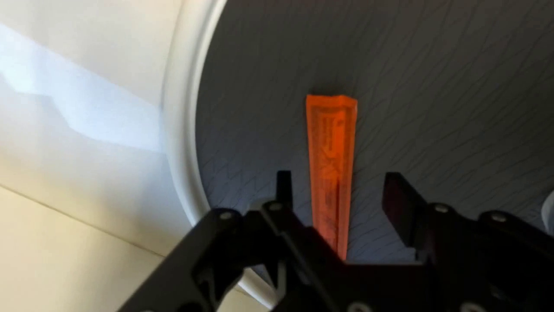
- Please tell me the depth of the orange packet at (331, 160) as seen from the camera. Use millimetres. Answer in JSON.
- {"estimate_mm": 183}
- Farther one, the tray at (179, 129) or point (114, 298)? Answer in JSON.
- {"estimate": "point (114, 298)"}
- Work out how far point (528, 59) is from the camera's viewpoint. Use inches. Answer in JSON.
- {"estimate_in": 5.4}
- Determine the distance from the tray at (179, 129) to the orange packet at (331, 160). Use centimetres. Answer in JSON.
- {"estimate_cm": 9.4}
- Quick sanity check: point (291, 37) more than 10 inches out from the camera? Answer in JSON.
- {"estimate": false}
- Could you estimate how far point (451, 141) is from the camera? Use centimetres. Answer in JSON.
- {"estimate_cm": 17.0}
